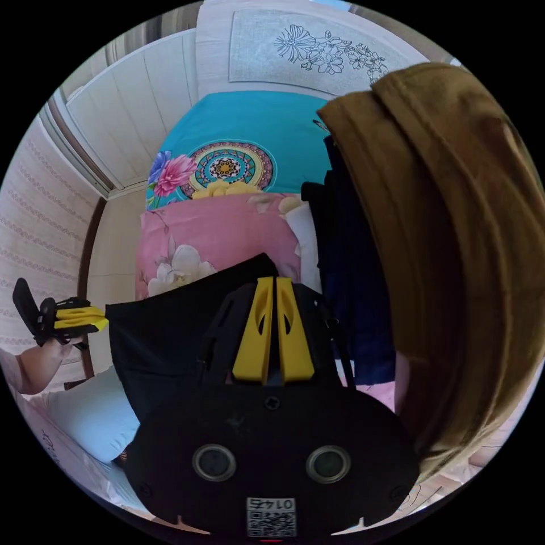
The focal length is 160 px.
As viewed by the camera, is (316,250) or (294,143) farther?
(294,143)

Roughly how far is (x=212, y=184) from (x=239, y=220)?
12.9 cm

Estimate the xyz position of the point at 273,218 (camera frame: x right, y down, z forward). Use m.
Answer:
(-0.002, -0.107, 0.268)

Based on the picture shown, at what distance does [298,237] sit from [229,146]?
1.044ft

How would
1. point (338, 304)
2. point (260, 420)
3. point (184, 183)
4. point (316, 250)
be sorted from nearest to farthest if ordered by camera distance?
point (260, 420)
point (338, 304)
point (316, 250)
point (184, 183)

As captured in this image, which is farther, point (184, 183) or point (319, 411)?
point (184, 183)

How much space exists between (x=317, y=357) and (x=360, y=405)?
28 millimetres

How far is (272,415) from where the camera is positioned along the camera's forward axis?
0.040 m

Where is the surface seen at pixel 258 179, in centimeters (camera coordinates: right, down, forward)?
(-3.5, -21.4, 30.5)

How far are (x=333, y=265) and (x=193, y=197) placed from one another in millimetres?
308

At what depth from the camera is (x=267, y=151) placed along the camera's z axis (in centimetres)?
31.8

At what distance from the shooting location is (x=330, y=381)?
2.16 inches

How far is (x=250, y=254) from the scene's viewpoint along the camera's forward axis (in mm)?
253

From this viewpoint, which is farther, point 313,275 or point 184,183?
point 184,183

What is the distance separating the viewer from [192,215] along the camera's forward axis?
0.259 m

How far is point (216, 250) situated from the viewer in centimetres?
25.1

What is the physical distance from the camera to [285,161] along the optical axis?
0.318m

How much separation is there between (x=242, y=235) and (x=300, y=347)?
22.8 cm

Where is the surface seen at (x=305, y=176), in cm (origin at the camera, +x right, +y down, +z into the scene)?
(7.0, -23.1, 31.5)

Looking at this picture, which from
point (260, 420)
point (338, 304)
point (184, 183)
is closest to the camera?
point (260, 420)

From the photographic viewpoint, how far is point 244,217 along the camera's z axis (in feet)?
0.875

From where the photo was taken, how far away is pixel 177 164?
30.2 centimetres

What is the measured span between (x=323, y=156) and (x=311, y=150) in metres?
0.034
